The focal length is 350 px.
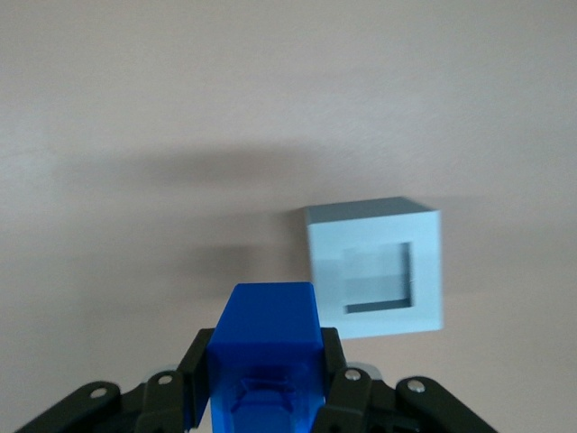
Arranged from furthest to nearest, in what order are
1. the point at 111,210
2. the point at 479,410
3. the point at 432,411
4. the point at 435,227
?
1. the point at 479,410
2. the point at 111,210
3. the point at 435,227
4. the point at 432,411

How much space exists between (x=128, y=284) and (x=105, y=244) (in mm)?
44

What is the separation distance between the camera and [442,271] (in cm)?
33.1

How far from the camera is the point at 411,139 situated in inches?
12.13

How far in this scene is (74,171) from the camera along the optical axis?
1.022ft

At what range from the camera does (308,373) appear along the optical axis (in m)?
0.134

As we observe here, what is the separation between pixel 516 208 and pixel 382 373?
0.673 ft

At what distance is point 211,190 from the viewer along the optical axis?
316 millimetres

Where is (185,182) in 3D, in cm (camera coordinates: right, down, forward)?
(-9.7, -3.1, 31.4)

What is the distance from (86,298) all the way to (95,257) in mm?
43

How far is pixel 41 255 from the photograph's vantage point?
32.6 centimetres

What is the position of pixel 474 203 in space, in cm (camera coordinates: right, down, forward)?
(16.8, -1.3, 31.9)

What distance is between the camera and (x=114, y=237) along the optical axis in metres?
0.323

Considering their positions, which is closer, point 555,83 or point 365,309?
point 365,309

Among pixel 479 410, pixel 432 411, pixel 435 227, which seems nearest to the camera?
pixel 432 411

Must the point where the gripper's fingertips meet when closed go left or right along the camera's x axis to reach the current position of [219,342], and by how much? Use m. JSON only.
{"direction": "left", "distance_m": 0.019}

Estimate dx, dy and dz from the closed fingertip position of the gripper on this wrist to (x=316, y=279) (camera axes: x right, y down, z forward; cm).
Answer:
(2.7, -0.9, 9.6)

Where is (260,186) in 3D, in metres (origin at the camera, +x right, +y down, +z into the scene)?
(-0.029, -0.028, 0.315)

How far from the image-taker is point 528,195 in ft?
1.044

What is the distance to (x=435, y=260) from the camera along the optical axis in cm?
24.9

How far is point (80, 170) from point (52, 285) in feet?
0.384

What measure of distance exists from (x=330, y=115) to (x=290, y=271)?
0.483ft

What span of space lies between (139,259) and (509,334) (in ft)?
1.214

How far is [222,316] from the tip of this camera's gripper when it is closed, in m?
0.025

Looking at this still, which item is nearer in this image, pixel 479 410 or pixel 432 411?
pixel 432 411

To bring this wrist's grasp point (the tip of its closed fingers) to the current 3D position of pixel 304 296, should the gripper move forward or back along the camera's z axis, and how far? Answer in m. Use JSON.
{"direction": "forward", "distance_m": 0.027}

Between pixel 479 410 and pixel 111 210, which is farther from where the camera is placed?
pixel 479 410
